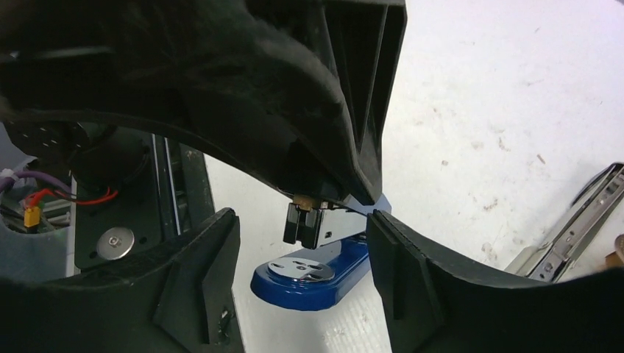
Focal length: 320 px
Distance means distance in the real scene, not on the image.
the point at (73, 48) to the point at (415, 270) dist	0.097 meters
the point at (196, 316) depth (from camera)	0.093 meters
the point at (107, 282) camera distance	0.062 meters
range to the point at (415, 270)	0.086 meters
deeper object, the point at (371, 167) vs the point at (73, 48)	the point at (371, 167)
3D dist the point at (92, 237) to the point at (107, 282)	0.262 meters
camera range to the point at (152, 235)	0.279 meters
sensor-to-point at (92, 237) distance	0.275 meters
